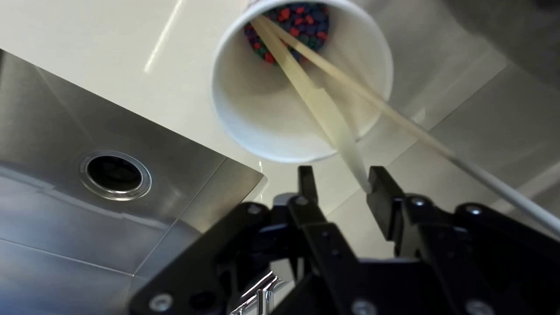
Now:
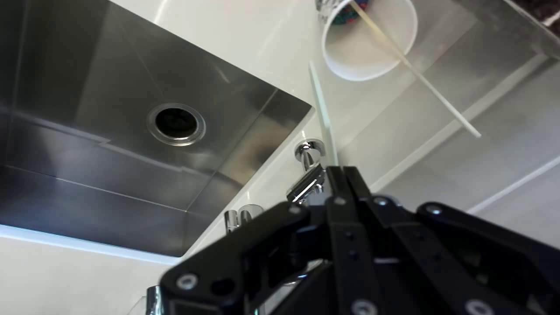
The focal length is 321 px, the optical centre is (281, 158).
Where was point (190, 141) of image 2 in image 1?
[132, 195]
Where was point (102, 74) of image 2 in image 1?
[12, 112]
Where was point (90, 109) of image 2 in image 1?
[4, 153]
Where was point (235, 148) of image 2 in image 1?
[190, 207]
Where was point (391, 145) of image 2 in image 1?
[372, 240]
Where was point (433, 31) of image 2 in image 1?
[434, 82]
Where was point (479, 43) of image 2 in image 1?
[504, 104]
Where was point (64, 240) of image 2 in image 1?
out of view
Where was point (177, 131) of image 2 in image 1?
[119, 182]
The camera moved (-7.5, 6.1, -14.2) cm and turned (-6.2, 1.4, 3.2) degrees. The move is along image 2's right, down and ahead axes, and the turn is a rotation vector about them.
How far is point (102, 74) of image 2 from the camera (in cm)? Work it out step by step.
Same point in image 1: (12, 112)
Lens distortion: small
Corrected for the turn = (12, 112) rotated by (6.2, -1.4, -3.2) degrees = (-10, 91)
Shift in x = -10 − 102 = -112 px
Pixels from centre = -10 − 281 = -291 px
Depth = (focal length × move right − pixels from centre × move ahead) / shift = (321 × (-7.5) − (-291) × (-14.2)) / (-112) = (-2407.5 − 4132.2) / (-112) = -6539.7 / (-112) = 58.4 cm
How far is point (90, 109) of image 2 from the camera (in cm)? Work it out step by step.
Same point in image 1: (4, 153)
Lens distortion: small
Corrected for the turn = (4, 153) rotated by (6.2, -1.4, -3.2) degrees = (-12, 134)
Shift in x = -12 − 90 = -102 px
Pixels from centre = -12 − 281 = -293 px
Depth = (focal length × move right − pixels from centre × move ahead) / shift = (321 × (-7.5) − (-293) × (-14.2)) / (-102) = (-2407.5 − 4160.6) / (-102) = -6568.1 / (-102) = 64.4 cm
